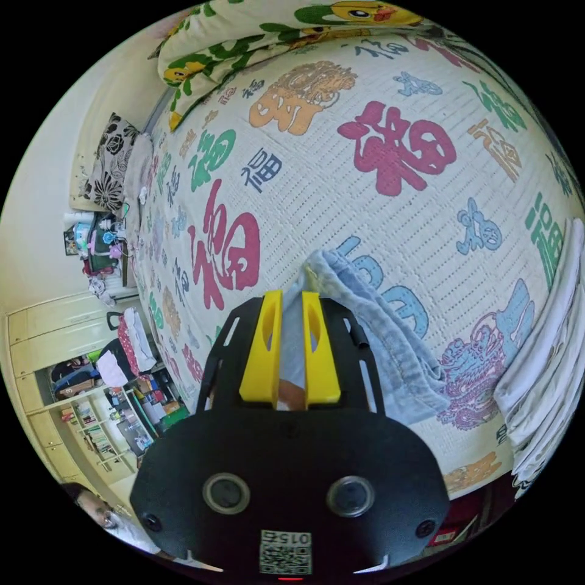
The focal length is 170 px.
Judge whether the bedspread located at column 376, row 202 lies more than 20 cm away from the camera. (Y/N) N
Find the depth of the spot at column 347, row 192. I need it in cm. 15.9
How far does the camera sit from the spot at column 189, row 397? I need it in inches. 24.9
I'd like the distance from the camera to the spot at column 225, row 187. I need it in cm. 25.3
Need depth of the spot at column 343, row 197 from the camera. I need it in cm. 16.2
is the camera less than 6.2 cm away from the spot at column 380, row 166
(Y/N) N
